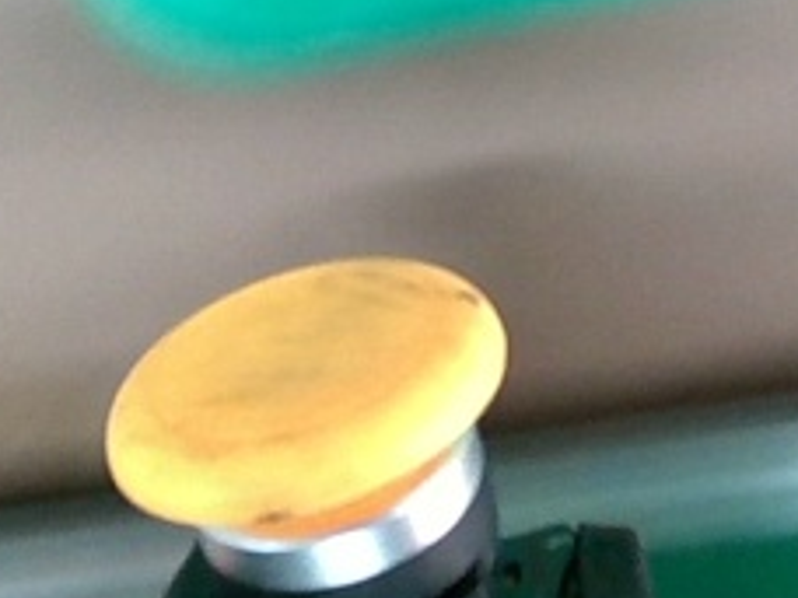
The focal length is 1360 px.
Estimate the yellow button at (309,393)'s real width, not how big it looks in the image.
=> 3.9 cm
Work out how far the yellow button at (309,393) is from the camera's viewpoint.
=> 13.1 cm
